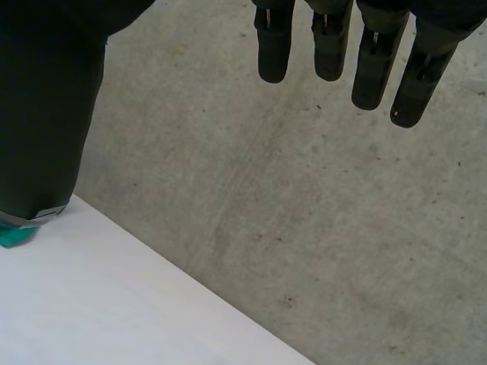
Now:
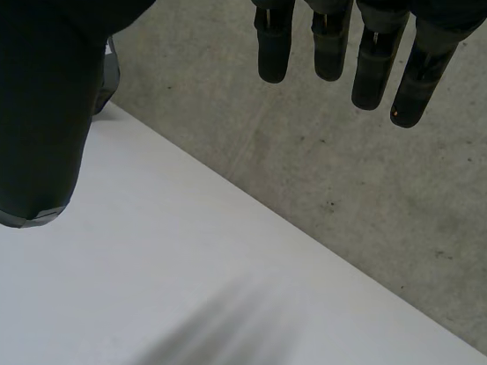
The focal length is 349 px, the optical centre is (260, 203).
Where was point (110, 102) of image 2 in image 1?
[75, 195]
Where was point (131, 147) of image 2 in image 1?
[92, 247]
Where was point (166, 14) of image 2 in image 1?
[134, 119]
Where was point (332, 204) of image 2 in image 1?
[289, 299]
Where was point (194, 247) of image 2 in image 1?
[148, 363]
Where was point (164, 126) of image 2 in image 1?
[127, 220]
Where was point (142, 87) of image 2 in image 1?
[107, 183]
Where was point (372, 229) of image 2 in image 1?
[328, 324]
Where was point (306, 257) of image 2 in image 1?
[264, 358]
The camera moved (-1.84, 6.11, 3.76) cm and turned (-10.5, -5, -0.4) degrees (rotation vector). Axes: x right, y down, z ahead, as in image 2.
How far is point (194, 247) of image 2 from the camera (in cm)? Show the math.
In image 1: (148, 363)
Lens distortion: small
Corrected for the turn = (148, 363) rotated by (10.5, 5, 0.4) degrees = (186, 288)
Parallax in y = 288 − 247 = 41 px
Pixels from centre = 288 − 203 = 85 px
Depth = (focal length × move down − pixels from centre × move ahead) / parallax = (349 × 6.11 − 85 × 3.76) / 41 = (2132.39 − 319.6) / 41 = 1812.79 / 41 = 44.2 cm
